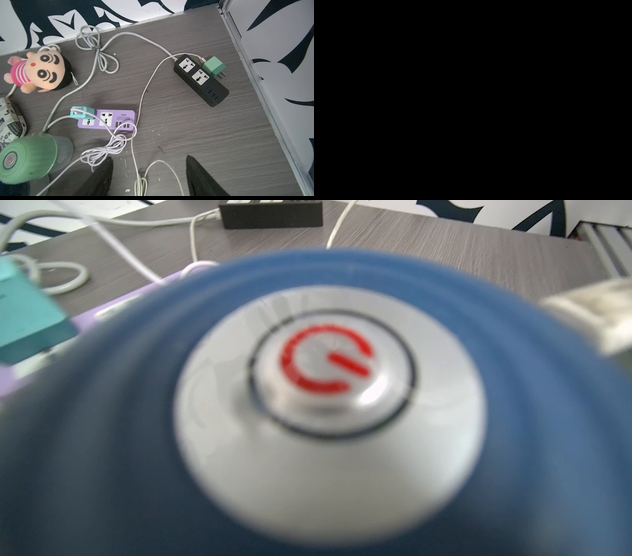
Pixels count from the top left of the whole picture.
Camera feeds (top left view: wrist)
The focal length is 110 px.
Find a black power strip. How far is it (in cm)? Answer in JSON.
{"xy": [202, 79], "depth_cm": 29.8}
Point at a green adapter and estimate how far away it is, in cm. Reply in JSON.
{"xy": [214, 66], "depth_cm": 31.2}
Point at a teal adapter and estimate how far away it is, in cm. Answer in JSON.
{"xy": [80, 114], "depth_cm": 26.0}
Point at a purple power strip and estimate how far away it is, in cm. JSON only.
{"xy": [108, 119], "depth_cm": 29.3}
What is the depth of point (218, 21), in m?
0.39
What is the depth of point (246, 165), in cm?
25.4
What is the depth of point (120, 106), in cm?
33.3
